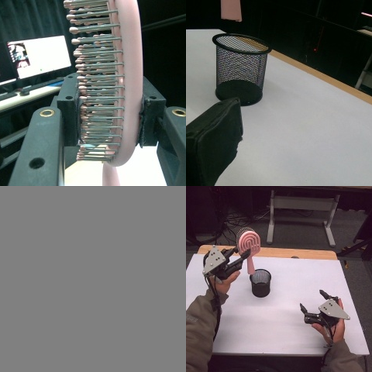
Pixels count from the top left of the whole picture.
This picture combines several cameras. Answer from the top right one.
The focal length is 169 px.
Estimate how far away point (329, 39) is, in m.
1.73
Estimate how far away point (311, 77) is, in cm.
46.3
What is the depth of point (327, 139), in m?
0.27
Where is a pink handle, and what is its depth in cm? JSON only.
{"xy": [231, 9], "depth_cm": 25.6}
